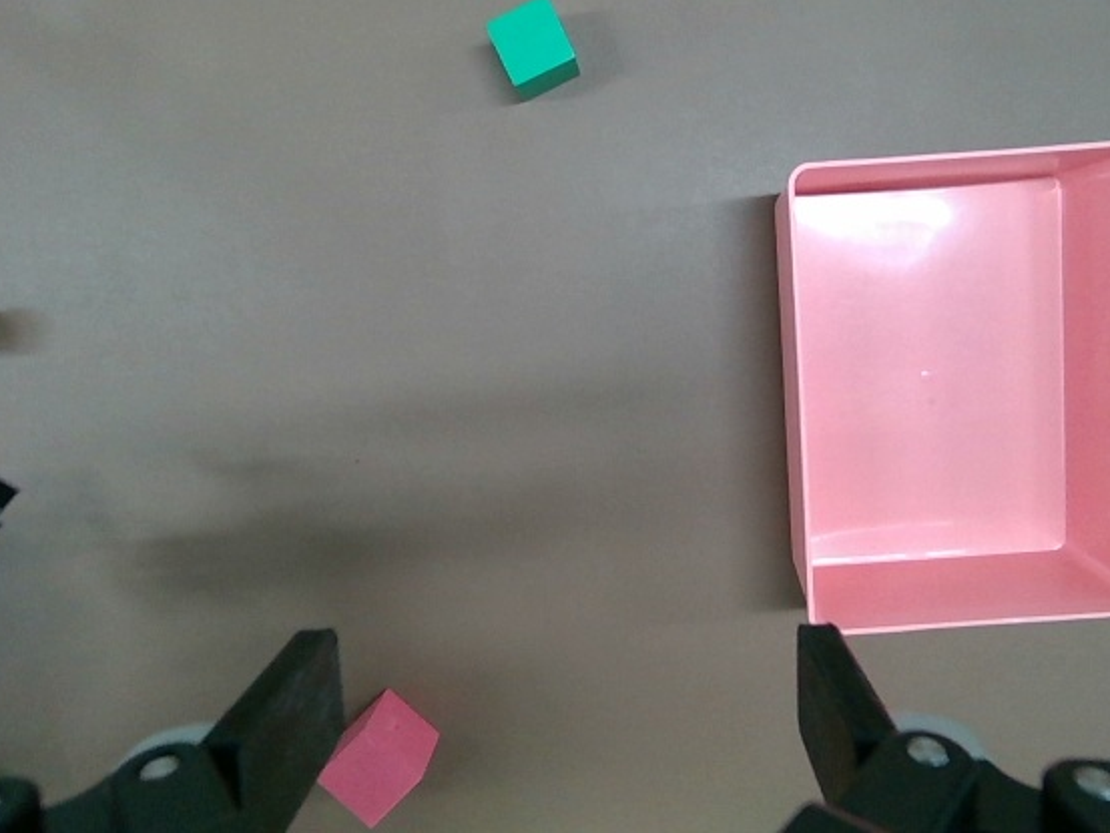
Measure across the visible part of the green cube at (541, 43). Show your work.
Real span ≈ 5.0 cm
Endpoints: (502, 63), (564, 32)
Span in the image = √((564 - 502)² + (63 - 32)²) = 69 px
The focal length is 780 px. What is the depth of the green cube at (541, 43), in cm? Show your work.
Depth = focal length · real span / span in the image = 780 · 5.0 / 69 = 56.5 cm
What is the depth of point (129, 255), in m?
0.61
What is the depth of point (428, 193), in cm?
60.8
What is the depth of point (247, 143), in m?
0.60
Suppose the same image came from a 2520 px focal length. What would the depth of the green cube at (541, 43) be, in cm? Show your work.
Depth = focal length · real span / span in the image = 2520 · 5.0 / 69 = 182.6 cm
